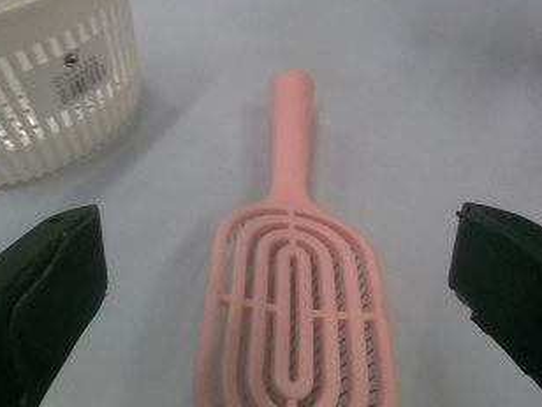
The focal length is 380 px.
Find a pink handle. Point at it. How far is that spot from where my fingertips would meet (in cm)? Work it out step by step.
Where the fingertips would meet: at (272, 221), depth ≈ 11.4 cm
Pink handle: at (292, 85), depth ≈ 24.1 cm
Forward = object depth - fingertip depth = 24.1 - 11.4 = 12.7 cm
Right of the fingertips ≈ 2.4 cm
Down from the fingertips ≈ -7.7 cm
Straight-line distance = sqrt(forward^2 + right^2 + down^2) = sqrt(12.7^2 + 2.4^2 + (-7.7)^2) = 15.0 cm
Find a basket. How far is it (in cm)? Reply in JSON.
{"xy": [4, 78], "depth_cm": 17.3}
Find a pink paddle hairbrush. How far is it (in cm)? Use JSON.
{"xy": [294, 349], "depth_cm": 14.6}
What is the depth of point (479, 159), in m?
0.256
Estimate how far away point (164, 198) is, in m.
0.226
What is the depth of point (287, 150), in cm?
21.5
